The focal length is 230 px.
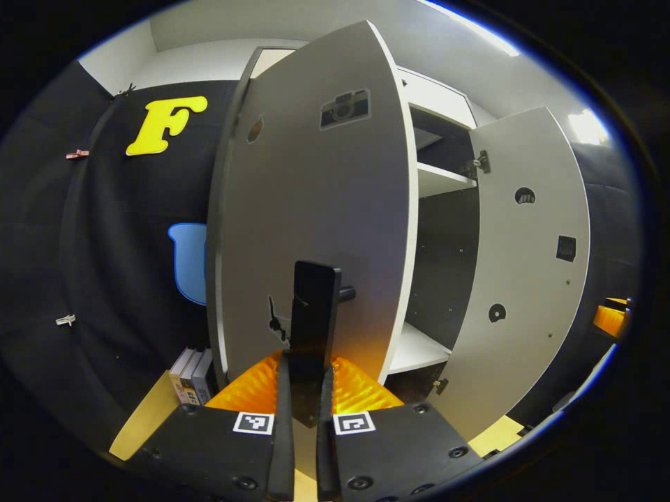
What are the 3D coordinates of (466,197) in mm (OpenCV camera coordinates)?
(306, -137, 435)

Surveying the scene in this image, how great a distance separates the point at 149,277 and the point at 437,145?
0.969 metres

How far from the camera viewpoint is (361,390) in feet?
0.285

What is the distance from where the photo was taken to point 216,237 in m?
0.242

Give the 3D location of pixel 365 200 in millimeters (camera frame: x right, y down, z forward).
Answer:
(20, -36, 137)

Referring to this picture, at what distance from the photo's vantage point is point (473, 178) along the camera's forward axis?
398 millimetres

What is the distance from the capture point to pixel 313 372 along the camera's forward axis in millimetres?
105

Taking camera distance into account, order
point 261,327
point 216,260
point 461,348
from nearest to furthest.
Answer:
1. point 261,327
2. point 216,260
3. point 461,348

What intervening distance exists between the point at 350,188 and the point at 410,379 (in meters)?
0.650

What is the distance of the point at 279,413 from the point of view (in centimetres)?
6.4

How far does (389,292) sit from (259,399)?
9.5 cm

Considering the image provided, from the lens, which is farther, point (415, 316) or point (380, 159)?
point (415, 316)

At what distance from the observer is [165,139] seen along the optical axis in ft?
1.637

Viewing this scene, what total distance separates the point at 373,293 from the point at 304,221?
7.8 cm

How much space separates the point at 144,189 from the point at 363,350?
30.42 inches

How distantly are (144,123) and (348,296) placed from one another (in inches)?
36.75

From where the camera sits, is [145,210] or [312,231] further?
[145,210]

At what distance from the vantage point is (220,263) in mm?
245

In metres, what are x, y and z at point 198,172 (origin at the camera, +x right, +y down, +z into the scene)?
(-0.418, -0.287, 0.565)

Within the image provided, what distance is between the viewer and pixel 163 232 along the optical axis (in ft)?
1.749

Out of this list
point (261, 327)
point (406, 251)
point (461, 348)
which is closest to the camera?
point (406, 251)

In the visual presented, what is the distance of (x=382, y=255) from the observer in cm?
13.1

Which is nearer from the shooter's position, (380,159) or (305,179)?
(380,159)
